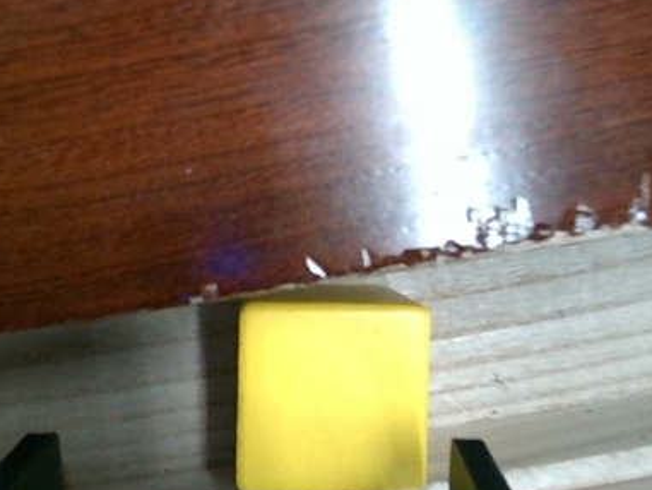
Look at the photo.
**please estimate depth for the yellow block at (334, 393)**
About 173 millimeters

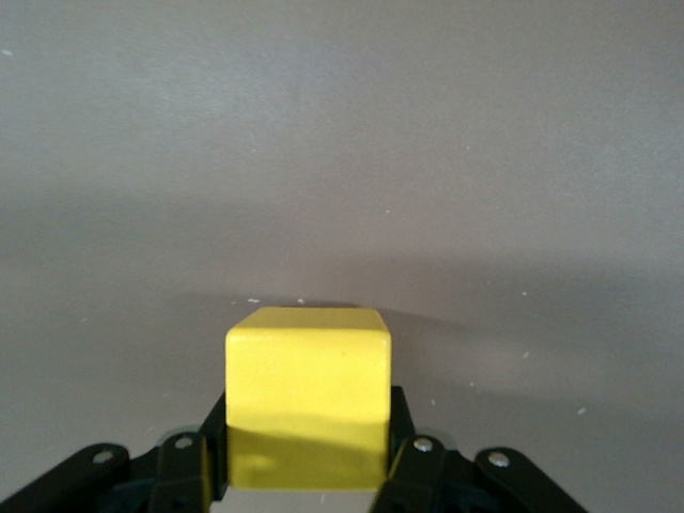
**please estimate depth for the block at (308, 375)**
About 126 millimeters

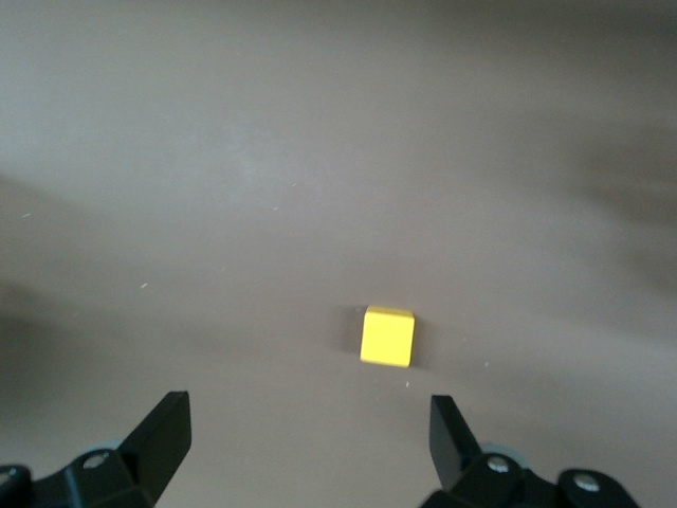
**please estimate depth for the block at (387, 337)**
About 407 millimeters

